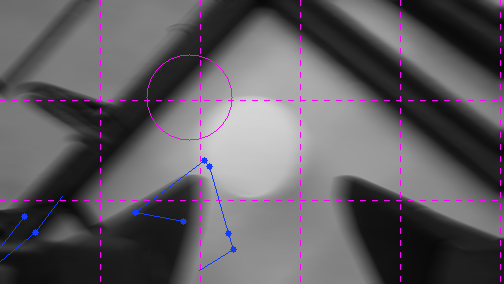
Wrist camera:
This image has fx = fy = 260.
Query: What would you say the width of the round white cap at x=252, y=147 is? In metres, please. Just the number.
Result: 0.046
